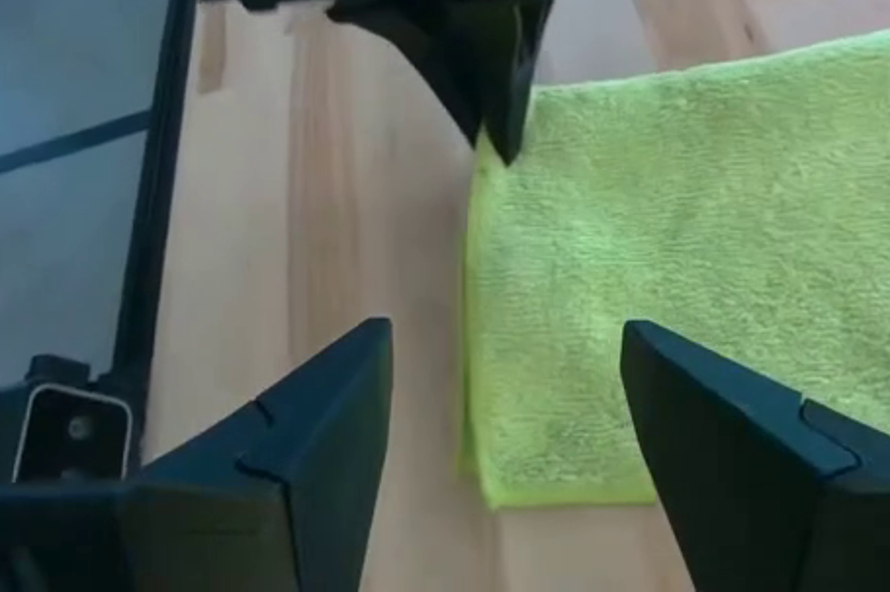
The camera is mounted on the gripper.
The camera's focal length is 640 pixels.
Depth-wise, along the approach, the lime green towel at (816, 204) lies in front of the fingers by 4 inches.
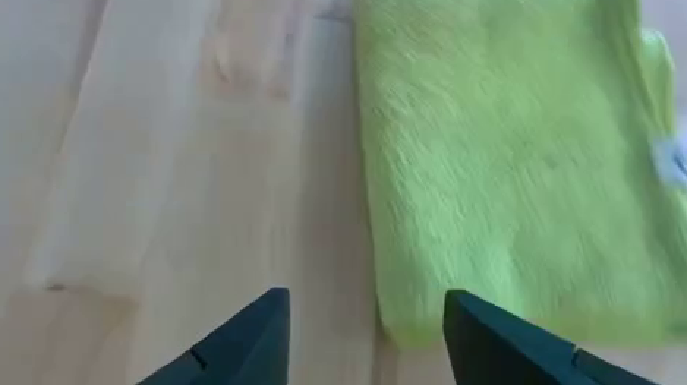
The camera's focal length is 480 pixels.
Depth-wise, along the approach, the top green towel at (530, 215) lies in front of the fingers by 3 inches.
